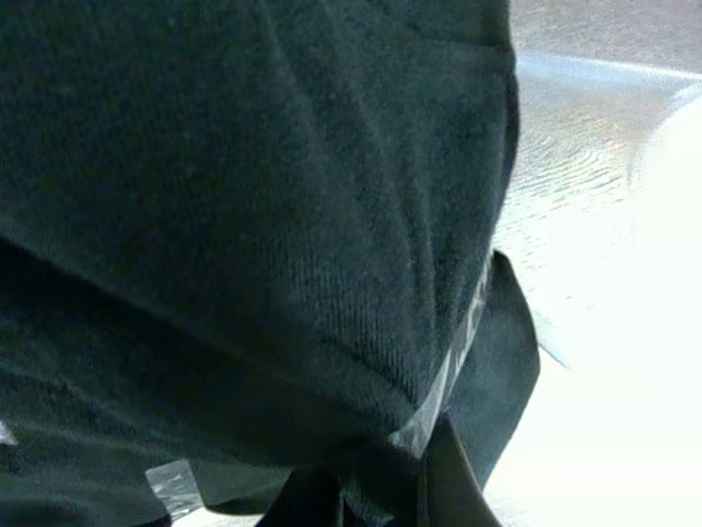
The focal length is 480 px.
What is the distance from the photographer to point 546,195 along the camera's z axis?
19.1 cm

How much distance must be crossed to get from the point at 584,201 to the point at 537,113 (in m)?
0.04

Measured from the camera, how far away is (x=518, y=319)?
0.700ft

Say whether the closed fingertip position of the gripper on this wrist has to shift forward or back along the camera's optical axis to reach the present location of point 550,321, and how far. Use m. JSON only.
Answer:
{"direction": "forward", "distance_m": 0.123}

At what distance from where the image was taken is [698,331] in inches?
9.08

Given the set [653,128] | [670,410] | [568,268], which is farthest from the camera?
[670,410]

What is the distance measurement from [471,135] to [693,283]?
13.8 cm

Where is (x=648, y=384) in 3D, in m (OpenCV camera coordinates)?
(0.154, 0.062, 0.242)

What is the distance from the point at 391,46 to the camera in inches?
6.06

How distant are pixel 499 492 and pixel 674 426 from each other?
0.10 metres

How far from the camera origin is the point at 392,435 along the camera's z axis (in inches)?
3.09

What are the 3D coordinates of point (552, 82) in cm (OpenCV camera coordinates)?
(7.4, -6.7, 17.3)

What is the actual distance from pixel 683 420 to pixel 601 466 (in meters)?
0.05

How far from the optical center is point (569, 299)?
21.4 cm

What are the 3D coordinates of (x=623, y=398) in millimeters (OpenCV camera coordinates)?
(142, 71, 244)

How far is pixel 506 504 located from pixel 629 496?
0.256 feet

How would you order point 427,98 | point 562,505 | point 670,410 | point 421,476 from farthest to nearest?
1. point 562,505
2. point 670,410
3. point 427,98
4. point 421,476

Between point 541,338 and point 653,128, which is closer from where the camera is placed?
point 653,128

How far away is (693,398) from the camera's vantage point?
250 millimetres

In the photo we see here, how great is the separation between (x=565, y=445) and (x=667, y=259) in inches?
4.42

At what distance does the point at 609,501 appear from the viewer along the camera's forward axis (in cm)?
27.8

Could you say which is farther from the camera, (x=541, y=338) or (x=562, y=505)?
(x=562, y=505)

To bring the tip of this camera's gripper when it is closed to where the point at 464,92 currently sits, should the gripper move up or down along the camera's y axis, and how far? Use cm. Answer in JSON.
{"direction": "up", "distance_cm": 9.5}

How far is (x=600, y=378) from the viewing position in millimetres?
236

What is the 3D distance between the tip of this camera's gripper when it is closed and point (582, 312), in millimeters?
163

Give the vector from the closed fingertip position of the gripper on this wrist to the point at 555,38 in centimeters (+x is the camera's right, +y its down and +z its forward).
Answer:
(7.2, -11.4, 7.1)

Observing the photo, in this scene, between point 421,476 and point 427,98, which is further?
point 427,98
